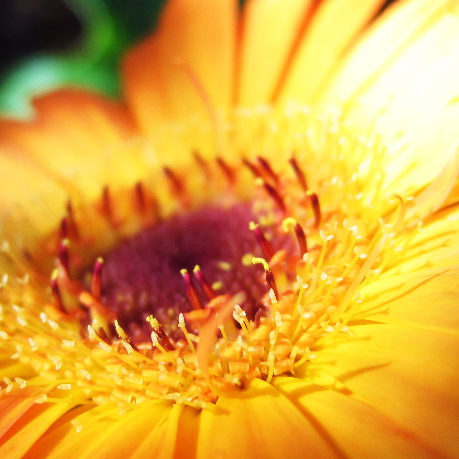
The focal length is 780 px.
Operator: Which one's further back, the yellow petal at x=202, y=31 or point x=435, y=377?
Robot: The yellow petal at x=202, y=31.
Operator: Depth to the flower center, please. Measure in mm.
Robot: Approximately 63 mm.
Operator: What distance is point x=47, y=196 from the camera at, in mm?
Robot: Approximately 75 mm.
